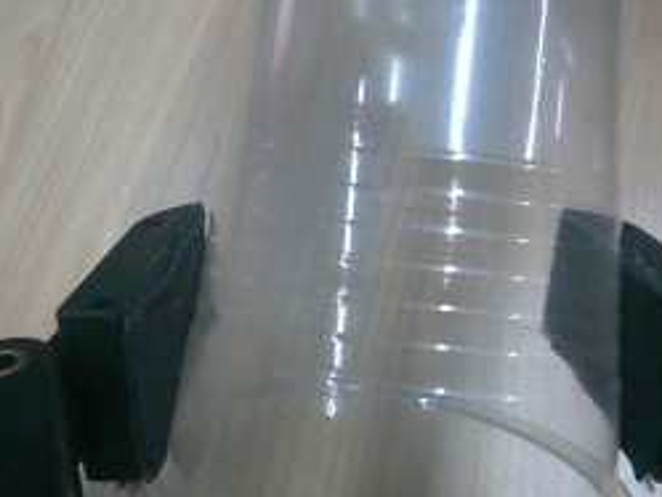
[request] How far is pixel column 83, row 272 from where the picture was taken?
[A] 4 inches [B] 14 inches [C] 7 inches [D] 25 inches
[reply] [C] 7 inches
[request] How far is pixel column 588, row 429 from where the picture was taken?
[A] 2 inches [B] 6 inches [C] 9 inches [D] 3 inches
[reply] [D] 3 inches
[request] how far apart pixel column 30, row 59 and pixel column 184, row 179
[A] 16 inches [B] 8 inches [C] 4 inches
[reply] [C] 4 inches
